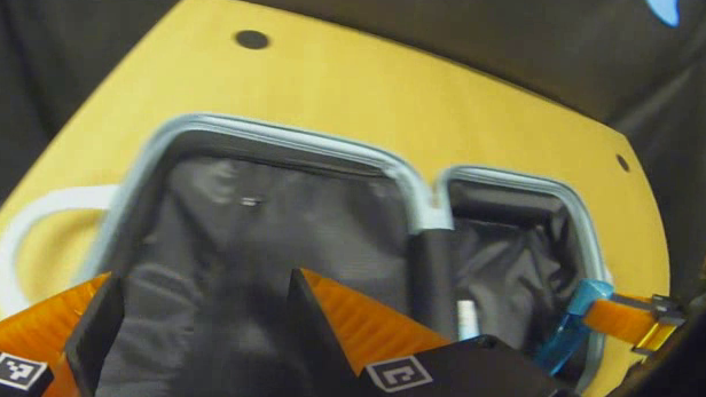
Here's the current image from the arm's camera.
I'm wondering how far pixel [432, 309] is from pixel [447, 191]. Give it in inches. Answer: 4.8 in.
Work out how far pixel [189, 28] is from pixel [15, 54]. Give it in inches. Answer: 15.0 in.
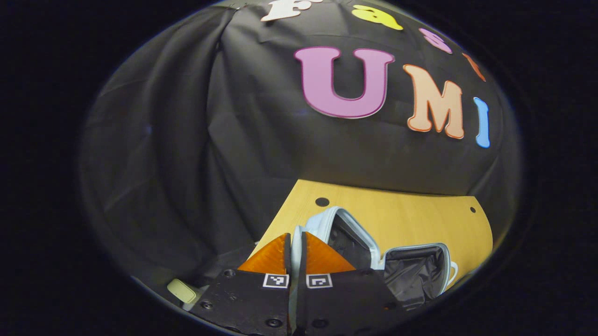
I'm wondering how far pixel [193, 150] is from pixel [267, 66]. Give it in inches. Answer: 18.8 in.
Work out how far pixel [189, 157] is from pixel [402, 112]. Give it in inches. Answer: 33.2 in.
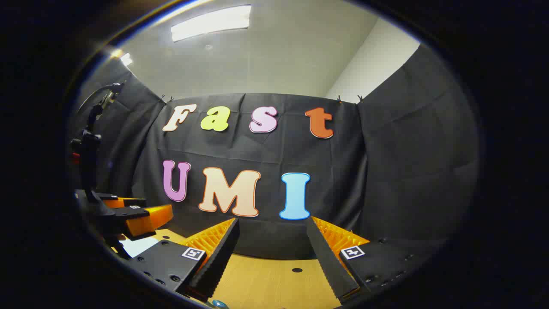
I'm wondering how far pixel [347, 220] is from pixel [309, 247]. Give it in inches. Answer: 11.9 in.
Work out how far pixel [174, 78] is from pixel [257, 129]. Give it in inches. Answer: 99.8 in.
